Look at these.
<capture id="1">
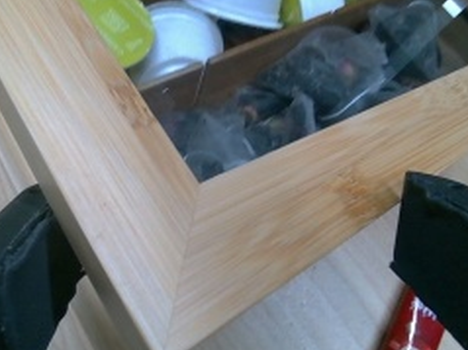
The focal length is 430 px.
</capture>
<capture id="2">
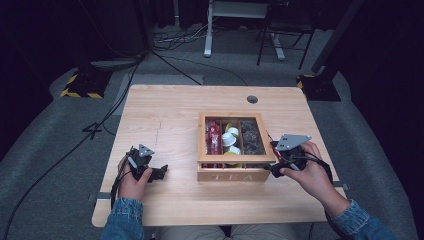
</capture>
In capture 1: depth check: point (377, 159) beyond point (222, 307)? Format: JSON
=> {"estimate": true}
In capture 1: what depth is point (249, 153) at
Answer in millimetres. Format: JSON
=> {"estimate_mm": 163}
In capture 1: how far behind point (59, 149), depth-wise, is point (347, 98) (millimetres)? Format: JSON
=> {"estimate_mm": 96}
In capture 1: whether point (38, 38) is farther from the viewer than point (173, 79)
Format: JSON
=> {"estimate": false}
